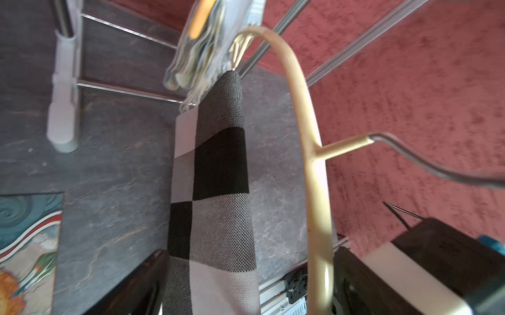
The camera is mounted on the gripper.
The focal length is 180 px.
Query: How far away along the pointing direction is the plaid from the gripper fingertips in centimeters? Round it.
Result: 6 cm
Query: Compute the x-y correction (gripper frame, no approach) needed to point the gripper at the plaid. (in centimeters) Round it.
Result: left: 4 cm, down: 12 cm
